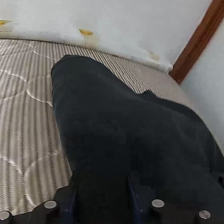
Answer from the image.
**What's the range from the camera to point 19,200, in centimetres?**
About 10.6 centimetres.

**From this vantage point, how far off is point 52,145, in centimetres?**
About 16.5 centimetres.

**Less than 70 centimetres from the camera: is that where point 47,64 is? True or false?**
True.

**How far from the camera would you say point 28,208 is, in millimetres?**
About 105 millimetres.

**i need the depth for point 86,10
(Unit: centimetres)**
About 37.4 centimetres.

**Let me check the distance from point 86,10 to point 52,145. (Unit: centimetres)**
About 38.2 centimetres.

